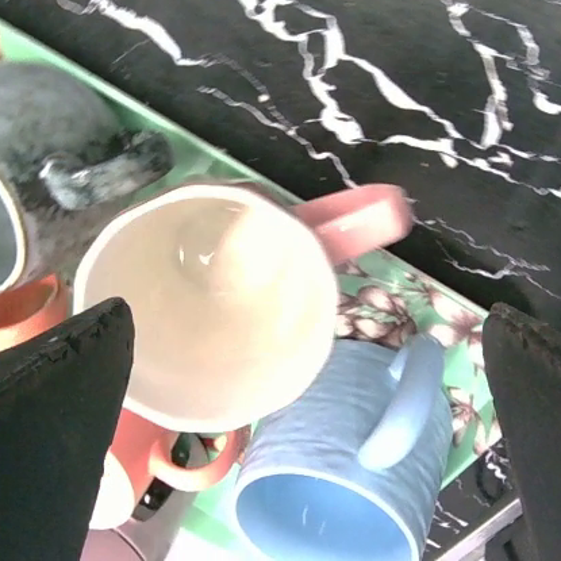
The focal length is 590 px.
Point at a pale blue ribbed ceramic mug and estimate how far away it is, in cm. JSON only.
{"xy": [344, 465], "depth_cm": 24.5}
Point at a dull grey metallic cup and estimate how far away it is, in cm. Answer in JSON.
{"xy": [4, 165], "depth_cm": 21.7}
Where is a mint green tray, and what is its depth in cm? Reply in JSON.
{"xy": [395, 303], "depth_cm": 29.4}
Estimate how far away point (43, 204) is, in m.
0.23
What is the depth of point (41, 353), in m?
0.10
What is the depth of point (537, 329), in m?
0.12
